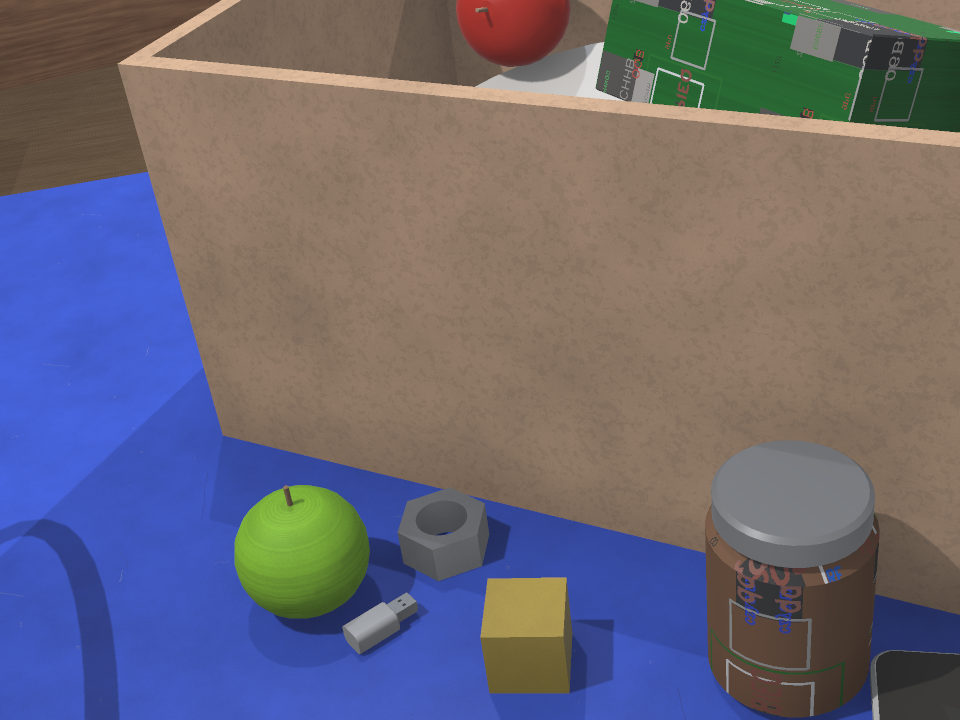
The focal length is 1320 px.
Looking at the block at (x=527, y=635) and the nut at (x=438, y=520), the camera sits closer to the block.
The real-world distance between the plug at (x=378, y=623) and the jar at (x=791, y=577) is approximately 19.4 cm.
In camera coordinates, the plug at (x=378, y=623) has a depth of 59.1 cm.
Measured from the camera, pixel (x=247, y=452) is 72.4 cm away.
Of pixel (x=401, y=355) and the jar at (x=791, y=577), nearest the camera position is the jar at (x=791, y=577).
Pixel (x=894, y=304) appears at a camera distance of 50.1 cm.
